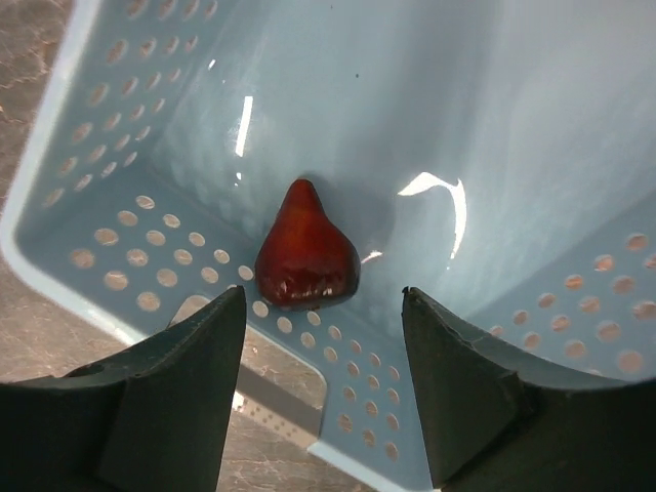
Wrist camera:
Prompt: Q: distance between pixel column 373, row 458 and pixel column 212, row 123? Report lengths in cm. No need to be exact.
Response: 18 cm

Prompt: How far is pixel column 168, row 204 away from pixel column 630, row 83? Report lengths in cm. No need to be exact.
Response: 21 cm

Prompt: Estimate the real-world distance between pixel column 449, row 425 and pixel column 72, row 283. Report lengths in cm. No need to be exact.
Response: 14 cm

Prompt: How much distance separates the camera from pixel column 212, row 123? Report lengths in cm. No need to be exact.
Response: 19 cm

